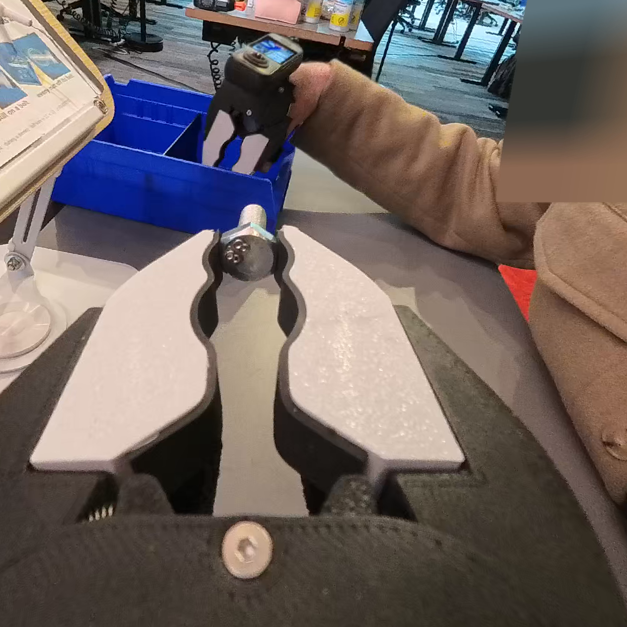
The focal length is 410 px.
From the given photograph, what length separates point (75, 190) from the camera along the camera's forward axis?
42.9cm

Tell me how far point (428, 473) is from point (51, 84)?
13.47 inches

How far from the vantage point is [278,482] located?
1.008 ft

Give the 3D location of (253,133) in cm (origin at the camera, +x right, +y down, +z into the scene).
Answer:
(-7.2, -20.7, 43.5)

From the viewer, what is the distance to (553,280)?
38.2 centimetres

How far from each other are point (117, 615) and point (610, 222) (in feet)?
1.335

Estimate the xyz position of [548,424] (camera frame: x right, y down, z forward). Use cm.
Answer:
(20.1, 9.3, 41.6)

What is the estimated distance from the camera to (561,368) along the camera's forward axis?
0.398 meters

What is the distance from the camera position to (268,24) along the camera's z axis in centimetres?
142.9

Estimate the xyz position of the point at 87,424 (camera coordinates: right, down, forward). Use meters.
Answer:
(-0.038, 0.018, 0.065)

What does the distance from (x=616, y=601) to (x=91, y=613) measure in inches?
2.39

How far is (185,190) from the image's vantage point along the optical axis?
420 mm

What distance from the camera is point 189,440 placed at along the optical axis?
6.9 centimetres

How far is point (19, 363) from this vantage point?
29.7 cm

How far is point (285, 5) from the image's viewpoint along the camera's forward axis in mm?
1483
